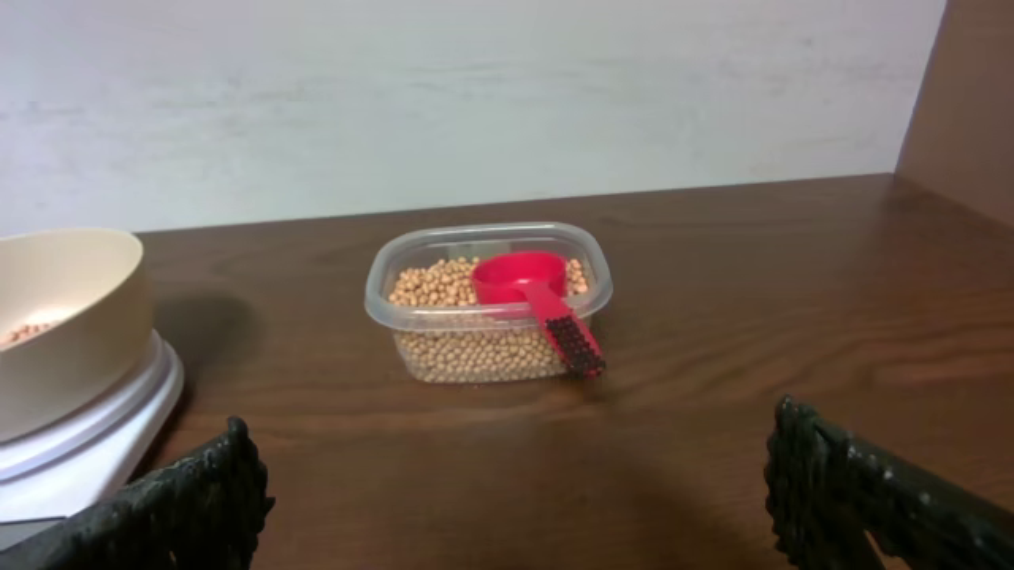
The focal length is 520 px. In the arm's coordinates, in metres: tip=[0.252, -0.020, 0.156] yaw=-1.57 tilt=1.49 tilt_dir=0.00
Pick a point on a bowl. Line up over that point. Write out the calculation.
Bowl: at (72, 282)
Spot straight below the gripper: below the picture
Gap right in the picture ~ -0.310 m
Gap up in the picture ~ 0.247 m
Picture right, in the arm's axes = (cos(yaw), sin(yaw)) = (cos(-1.57), sin(-1.57)) = (0.001, -1.000)
Picture up, in the arm's axes = (-sin(yaw), cos(yaw)) = (1.000, 0.001)
Move = gap right * picture right + gap up * picture up = -0.310 * (0.001, -1.000) + 0.247 * (1.000, 0.001) = (0.247, 0.310) m
New position = tip + move = (0.252, -0.020) + (0.247, 0.310) = (0.499, 0.290) m
Distance to move = sqrt(0.247**2 + 0.310**2) = 0.396 m
Lined up to begin with (within 0.02 m)? 0.396 >= 0.02, so no
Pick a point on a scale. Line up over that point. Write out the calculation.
Scale: at (68, 464)
Spot straight below the gripper: below the picture
Gap right in the picture ~ -0.247 m
Gap up in the picture ~ 0.130 m
Picture right, in the arm's axes = (cos(yaw), sin(yaw)) = (cos(-1.57), sin(-1.57)) = (0.001, -1.000)
Picture up, in the arm's axes = (-sin(yaw), cos(yaw)) = (1.000, 0.001)
Move = gap right * picture right + gap up * picture up = -0.247 * (0.001, -1.000) + 0.130 * (1.000, 0.001) = (0.130, 0.247) m
New position = tip + move = (0.252, -0.020) + (0.130, 0.247) = (0.382, 0.227) m
Distance to move = sqrt(0.130**2 + 0.247**2) = 0.279 m
Lined up to begin with (within 0.02 m)? 0.279 >= 0.02, so no
